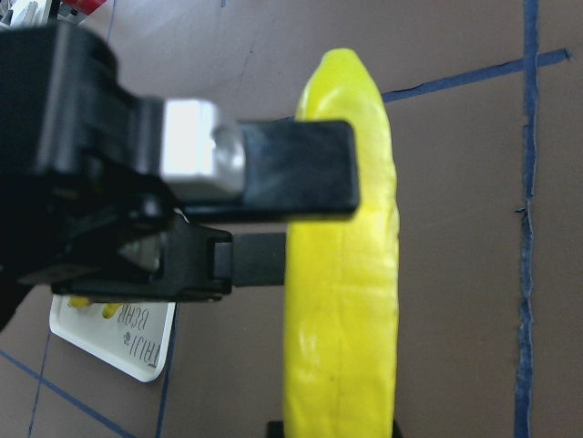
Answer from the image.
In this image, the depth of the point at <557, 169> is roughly 285 millimeters.
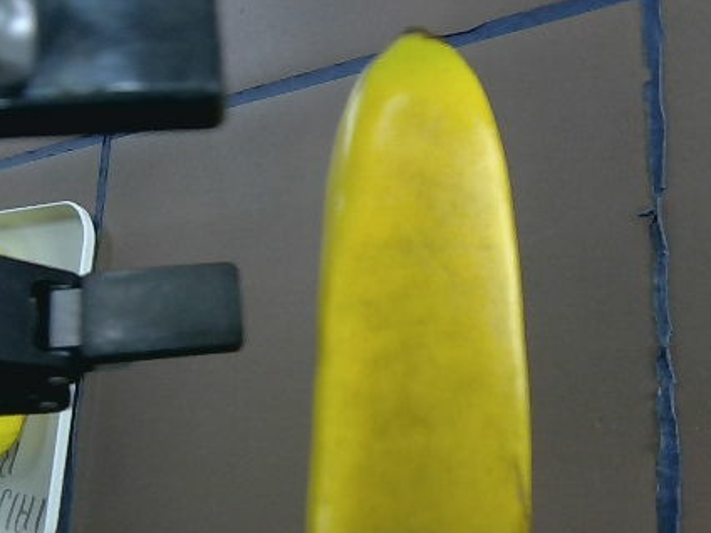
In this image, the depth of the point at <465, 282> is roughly 112 millimeters.
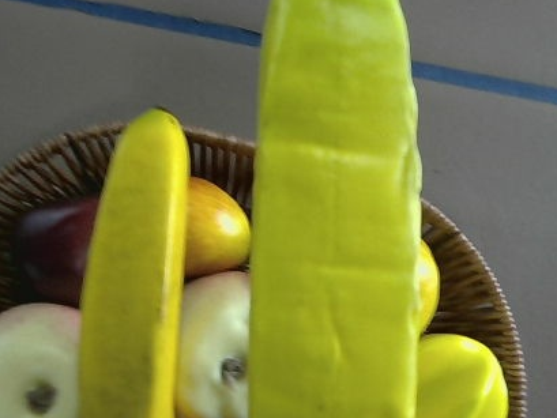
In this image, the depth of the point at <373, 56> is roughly 115 millimeters.
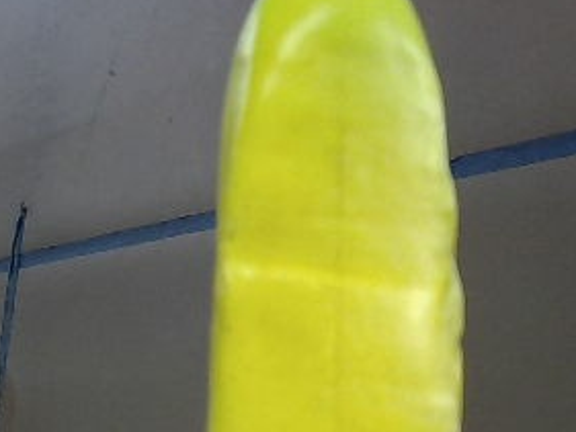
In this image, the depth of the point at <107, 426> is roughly 497 millimeters.
